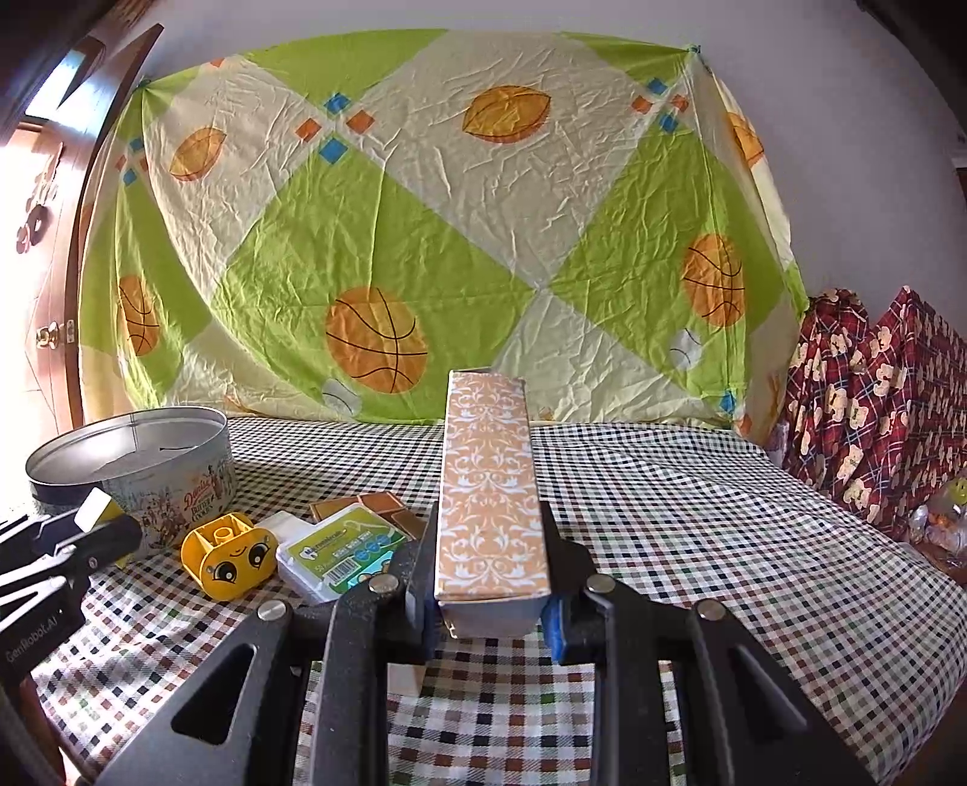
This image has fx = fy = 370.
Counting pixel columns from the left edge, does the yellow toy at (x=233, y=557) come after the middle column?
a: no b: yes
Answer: a
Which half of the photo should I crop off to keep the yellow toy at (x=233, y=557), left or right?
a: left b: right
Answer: b
